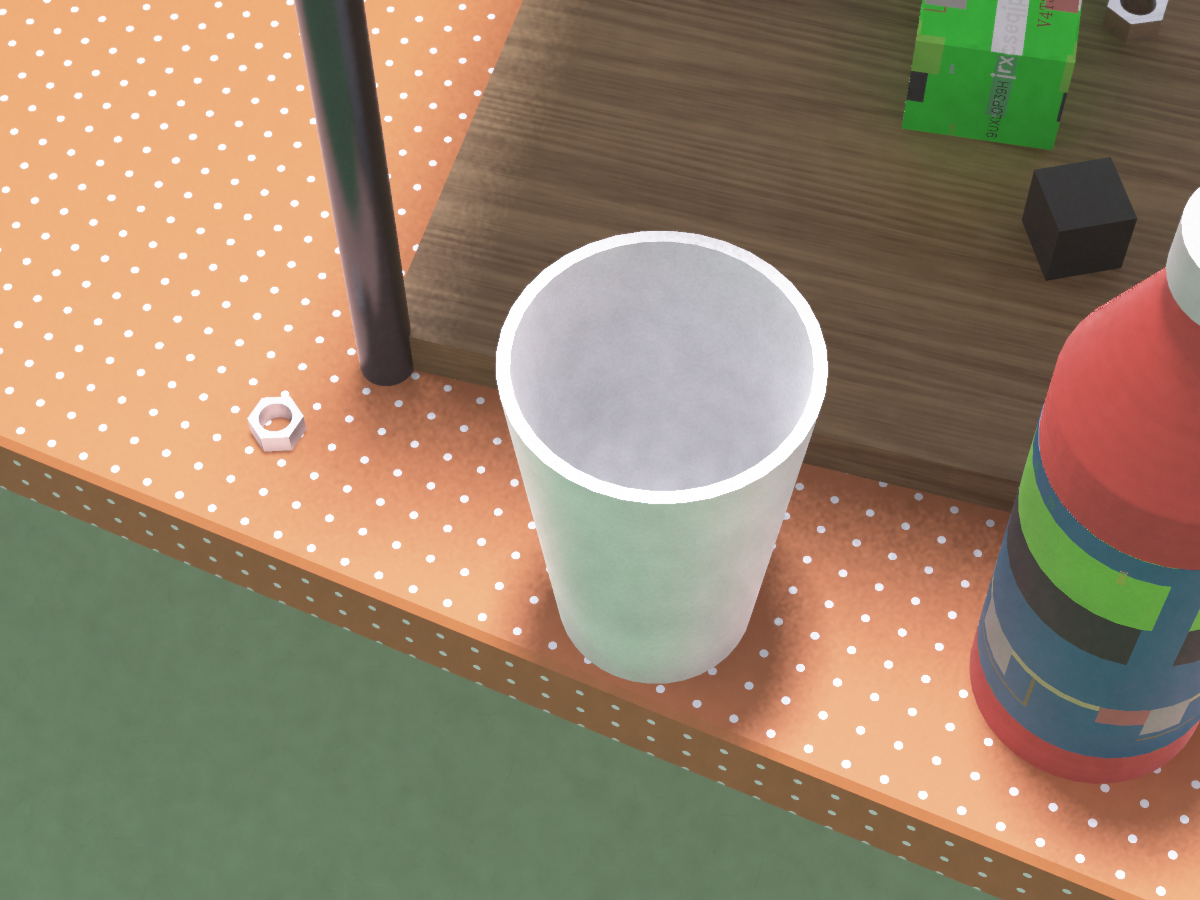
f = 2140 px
Relative to the camera, the cup near (659,412) sits at a depth of 0.52 m.
The cup near (659,412) and the cube near (1078,218) are 0.13 m apart.
The distance from the camera to the nut near (275,411) comes out to 0.57 m.
The z-distance from the camera to the cube near (1078,218) is 0.56 m.
Between point (202,853) and point (376,503), the one closer to the camera is point (376,503).
The real-world distance between the nut near (275,411) and point (272,850) is approximately 0.94 m.
